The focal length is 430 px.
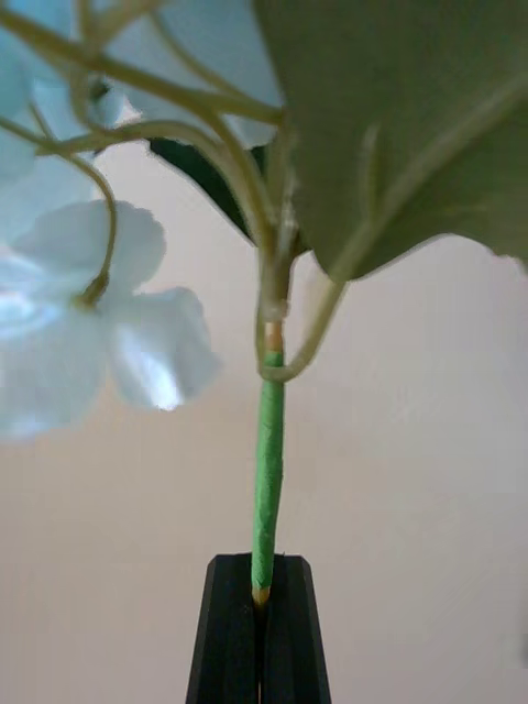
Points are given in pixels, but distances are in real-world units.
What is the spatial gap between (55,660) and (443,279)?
13.70 inches

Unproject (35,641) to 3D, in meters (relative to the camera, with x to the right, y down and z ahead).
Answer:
(-0.148, 0.190, 0.279)

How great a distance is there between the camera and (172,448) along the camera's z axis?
0.859ft

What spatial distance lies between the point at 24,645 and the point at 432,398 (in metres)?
0.31

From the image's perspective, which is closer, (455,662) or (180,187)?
(180,187)

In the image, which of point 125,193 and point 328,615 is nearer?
point 125,193

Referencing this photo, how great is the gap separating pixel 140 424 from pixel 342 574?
16.4 centimetres

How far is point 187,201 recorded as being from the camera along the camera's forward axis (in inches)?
9.43

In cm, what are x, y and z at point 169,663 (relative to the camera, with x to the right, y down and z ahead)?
(-6.2, 21.0, 28.7)

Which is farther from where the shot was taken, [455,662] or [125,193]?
[455,662]

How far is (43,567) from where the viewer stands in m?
0.27

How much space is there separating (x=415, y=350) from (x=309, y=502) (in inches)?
4.52

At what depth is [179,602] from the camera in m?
0.28

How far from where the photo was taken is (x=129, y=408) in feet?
0.84

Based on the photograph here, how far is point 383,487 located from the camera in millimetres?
272

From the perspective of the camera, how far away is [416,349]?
259mm

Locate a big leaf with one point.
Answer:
(396, 122)

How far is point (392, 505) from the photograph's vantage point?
10.81 inches
